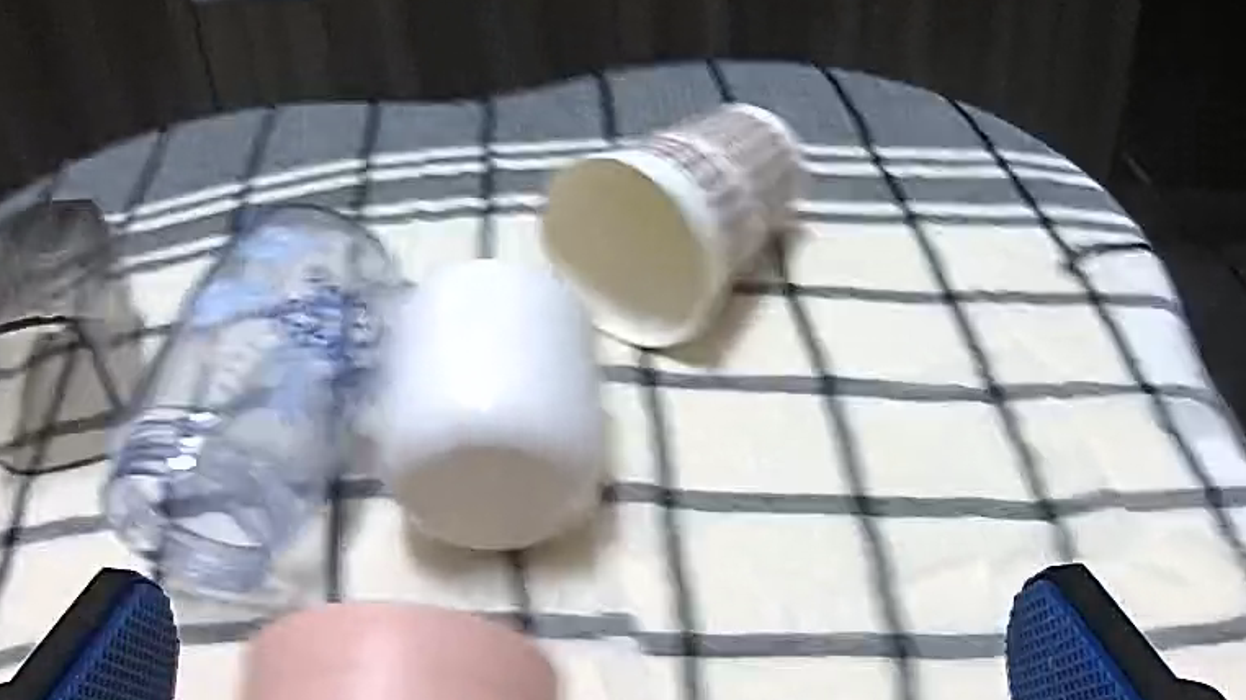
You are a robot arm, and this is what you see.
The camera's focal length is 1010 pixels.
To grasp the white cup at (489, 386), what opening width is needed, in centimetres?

6.3 centimetres.

